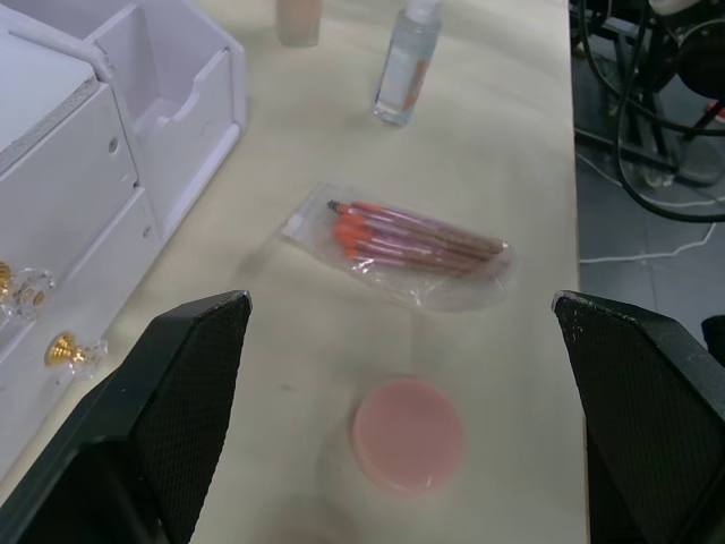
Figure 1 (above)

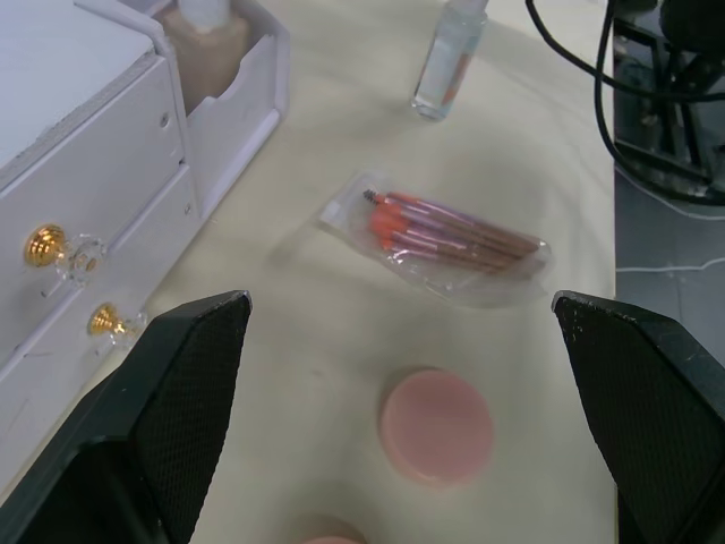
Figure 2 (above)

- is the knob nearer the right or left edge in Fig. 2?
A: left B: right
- A
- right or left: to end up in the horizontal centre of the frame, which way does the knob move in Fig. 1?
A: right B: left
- A
